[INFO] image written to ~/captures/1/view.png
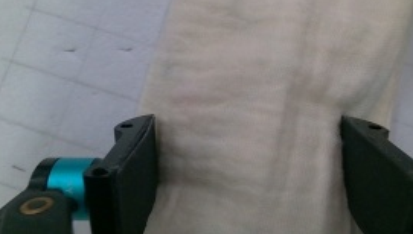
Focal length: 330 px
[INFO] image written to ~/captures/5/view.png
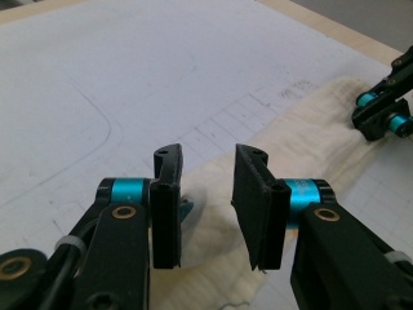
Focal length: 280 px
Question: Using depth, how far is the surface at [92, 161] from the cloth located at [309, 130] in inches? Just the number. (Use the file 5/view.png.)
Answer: 7.3

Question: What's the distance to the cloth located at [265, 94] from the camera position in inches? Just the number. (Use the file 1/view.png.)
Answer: 3.5

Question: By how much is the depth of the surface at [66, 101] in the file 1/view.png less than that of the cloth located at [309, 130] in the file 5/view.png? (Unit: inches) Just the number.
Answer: 5.6

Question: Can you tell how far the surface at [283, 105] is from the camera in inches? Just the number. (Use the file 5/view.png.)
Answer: 11.7

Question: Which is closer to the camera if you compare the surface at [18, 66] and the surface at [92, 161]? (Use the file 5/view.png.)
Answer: surface at [92, 161]

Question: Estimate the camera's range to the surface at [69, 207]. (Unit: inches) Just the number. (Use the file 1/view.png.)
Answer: 2.5

